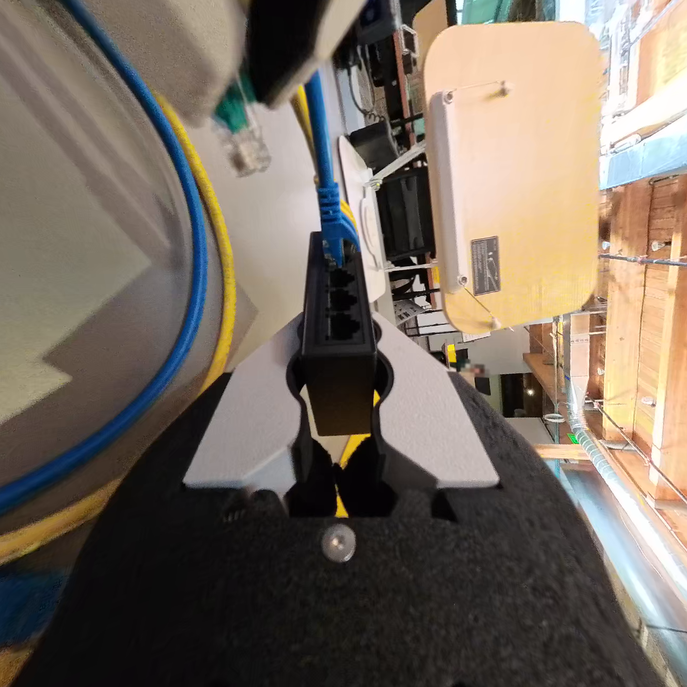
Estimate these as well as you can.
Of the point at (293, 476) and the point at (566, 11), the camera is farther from the point at (566, 11).
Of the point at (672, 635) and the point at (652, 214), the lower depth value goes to the point at (672, 635).
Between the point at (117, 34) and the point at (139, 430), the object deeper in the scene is the point at (139, 430).
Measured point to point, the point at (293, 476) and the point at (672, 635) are 208.9 in apart.
